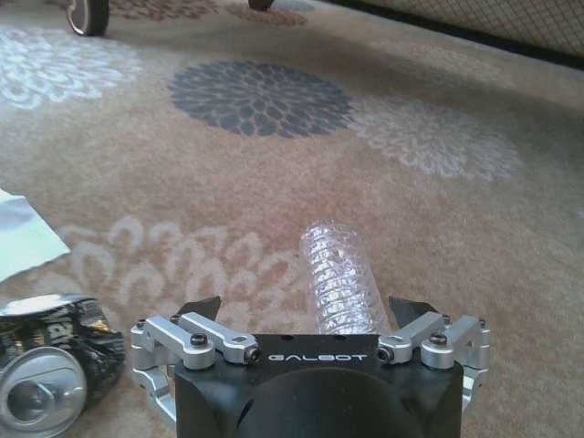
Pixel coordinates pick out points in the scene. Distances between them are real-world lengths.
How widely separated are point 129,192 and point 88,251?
0.336 feet

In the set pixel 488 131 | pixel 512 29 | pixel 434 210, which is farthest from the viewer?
pixel 512 29

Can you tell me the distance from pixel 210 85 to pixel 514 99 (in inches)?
29.70

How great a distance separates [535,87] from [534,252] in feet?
2.65

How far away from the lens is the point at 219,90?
69.8cm

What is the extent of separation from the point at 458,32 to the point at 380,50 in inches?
23.43

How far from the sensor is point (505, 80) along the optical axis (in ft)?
3.33

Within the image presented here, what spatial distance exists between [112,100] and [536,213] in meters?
0.70

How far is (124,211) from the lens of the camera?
1.332 feet

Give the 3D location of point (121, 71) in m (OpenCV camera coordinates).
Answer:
(-0.326, -0.299, 0.703)

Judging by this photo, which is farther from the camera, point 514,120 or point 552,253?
point 514,120

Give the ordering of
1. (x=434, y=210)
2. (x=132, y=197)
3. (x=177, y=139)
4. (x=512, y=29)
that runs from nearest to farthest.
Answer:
(x=132, y=197) → (x=434, y=210) → (x=177, y=139) → (x=512, y=29)

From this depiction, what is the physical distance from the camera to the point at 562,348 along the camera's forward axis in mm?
340

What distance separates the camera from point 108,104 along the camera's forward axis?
0.59m

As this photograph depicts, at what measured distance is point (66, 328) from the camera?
244 mm

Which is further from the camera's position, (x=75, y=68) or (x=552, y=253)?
(x=75, y=68)

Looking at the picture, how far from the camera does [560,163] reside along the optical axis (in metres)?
0.65

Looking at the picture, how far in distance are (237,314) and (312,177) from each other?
0.25 metres

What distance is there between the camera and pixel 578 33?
3.947 ft

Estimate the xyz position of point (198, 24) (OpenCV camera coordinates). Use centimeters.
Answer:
(-25.4, -57.4, 102.6)

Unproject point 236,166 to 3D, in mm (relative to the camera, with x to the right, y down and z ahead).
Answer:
(-70, -78, 506)

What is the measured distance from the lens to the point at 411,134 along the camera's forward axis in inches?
25.98
